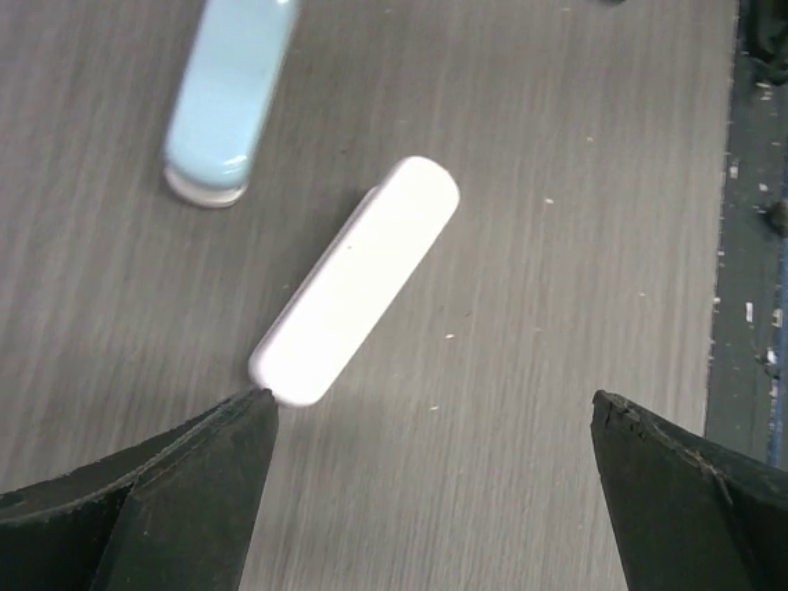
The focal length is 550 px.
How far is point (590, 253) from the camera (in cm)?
29.8
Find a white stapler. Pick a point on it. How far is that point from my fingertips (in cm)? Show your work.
Where the fingertips would meet: at (432, 402), depth ≈ 14.9 cm
White stapler: at (354, 285), depth ≈ 19.4 cm
Forward = object depth - fingertip depth = 19.4 - 14.9 = 4.5 cm
Right of the fingertips ≈ -2.9 cm
Down from the fingertips ≈ -3.6 cm
Distance = sqrt(forward^2 + right^2 + down^2) = sqrt(4.5^2 + (-2.9)^2 + (-3.6)^2) = 6.5 cm
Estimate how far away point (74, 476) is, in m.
0.09
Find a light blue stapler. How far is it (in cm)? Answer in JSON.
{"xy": [229, 97], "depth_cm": 18.8}
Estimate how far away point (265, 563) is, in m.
0.22
